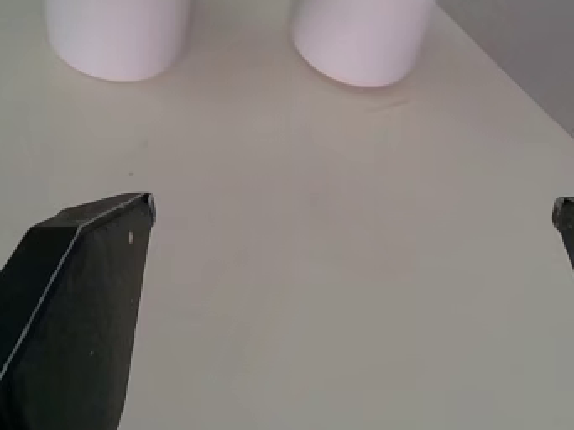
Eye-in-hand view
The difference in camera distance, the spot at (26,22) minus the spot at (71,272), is 30.1 centimetres.
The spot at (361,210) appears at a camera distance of 35.9 centimetres.
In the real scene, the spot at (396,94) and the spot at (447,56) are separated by 6.3 centimetres, point to point.
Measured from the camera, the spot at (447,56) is 45.0 centimetres away.
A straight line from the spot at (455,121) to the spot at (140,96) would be 19.6 centimetres long.
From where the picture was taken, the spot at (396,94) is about 41.6 centimetres away.
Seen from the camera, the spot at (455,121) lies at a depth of 41.7 centimetres.
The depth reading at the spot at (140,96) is 36.5 centimetres.
